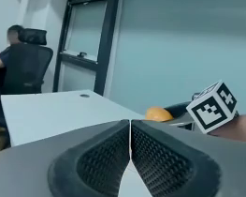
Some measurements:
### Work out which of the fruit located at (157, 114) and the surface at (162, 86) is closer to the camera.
The fruit located at (157, 114) is the nearer one.

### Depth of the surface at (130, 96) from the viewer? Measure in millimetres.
The surface at (130, 96) sits about 1402 millimetres away.

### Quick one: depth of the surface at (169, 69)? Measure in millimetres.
Close to 1111 millimetres.

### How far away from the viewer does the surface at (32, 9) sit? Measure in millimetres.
1858 millimetres.

